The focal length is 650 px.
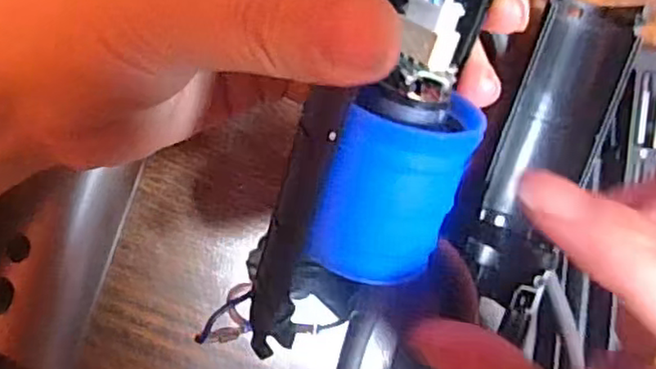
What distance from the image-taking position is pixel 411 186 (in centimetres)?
13.0

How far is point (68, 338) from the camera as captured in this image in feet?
0.690

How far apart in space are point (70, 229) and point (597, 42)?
19.9 centimetres

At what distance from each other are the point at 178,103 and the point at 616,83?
168mm

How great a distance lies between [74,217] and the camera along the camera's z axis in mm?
202

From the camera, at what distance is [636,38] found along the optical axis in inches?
9.80

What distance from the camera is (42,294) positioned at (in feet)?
0.658

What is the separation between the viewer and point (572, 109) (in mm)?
256

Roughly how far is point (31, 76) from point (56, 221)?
7.7 centimetres

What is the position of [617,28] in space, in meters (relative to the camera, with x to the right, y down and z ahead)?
(0.102, -0.058, 0.253)

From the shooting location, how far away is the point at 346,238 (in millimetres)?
130

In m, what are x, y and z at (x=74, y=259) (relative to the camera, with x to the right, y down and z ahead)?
(-0.084, 0.025, 0.204)

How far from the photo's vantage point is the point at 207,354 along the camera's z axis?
25.1 cm

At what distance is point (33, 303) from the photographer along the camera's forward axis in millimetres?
200

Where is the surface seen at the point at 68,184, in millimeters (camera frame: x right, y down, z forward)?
(-85, 0, 200)
